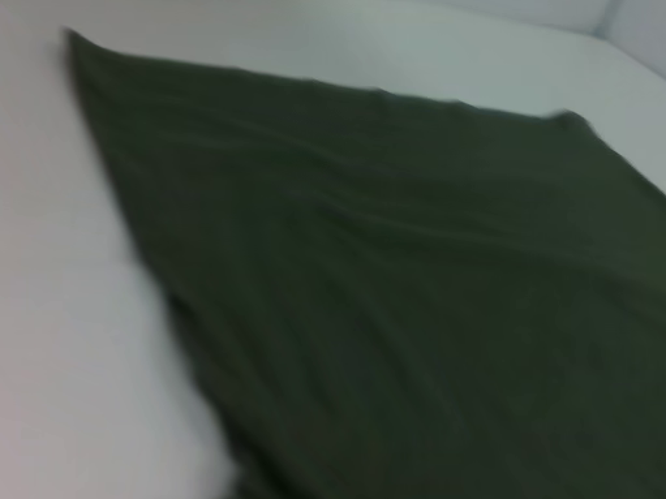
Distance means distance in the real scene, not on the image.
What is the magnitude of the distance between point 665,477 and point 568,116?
481 mm

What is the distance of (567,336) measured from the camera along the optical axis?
0.460 m

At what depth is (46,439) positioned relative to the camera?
0.963ft

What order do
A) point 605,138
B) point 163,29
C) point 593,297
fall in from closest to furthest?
1. point 593,297
2. point 163,29
3. point 605,138

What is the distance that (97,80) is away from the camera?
0.545m

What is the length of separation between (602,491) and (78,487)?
227 millimetres

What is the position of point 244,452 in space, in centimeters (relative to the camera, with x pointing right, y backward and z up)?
(-3.5, -31.2, -8.0)

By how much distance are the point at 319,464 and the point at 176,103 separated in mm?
323

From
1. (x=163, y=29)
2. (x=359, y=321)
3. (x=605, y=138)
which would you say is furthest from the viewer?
(x=605, y=138)

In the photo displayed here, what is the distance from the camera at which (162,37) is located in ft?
2.136

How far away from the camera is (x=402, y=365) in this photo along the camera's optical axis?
0.389 m

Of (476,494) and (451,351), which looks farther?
(451,351)

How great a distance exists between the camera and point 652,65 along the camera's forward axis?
3.717ft

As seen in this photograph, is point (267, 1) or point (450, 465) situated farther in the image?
point (267, 1)

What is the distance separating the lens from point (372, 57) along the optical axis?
776 mm

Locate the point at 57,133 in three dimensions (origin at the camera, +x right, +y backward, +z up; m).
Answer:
(-0.163, -0.479, 0.069)

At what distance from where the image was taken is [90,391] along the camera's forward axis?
0.318 meters

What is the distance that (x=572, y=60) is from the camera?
3.384 feet

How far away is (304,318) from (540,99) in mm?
544

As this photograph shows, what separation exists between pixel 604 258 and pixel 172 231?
30.7 cm

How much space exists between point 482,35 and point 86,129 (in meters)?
0.623

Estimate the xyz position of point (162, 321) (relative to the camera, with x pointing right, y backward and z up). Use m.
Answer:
(-0.077, -0.362, -0.033)

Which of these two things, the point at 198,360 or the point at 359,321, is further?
the point at 359,321
